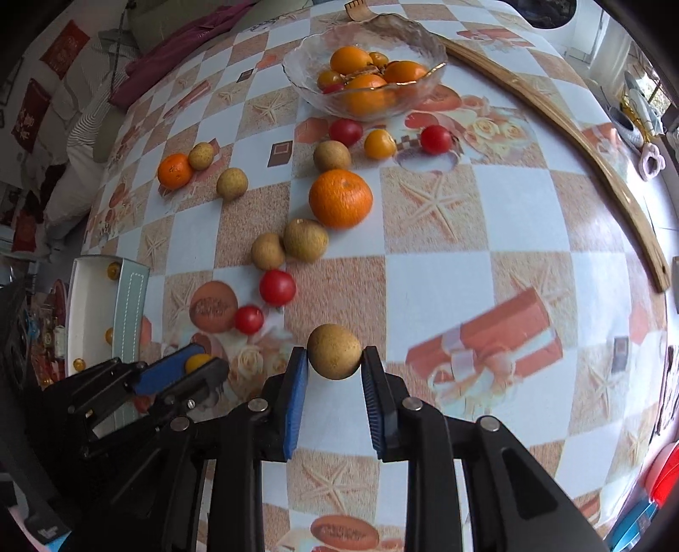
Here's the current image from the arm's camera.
The spot at (512, 195) appears at a camera distance of 0.13 meters.
The spot at (136, 418) appears at a camera distance of 0.19 meters.
The spot at (406, 188) appears at a camera distance of 0.16 meters.
The spot at (372, 128) appears at a camera distance of 0.17 meters.
The spot at (430, 376) appears at a camera distance of 0.14 meters.
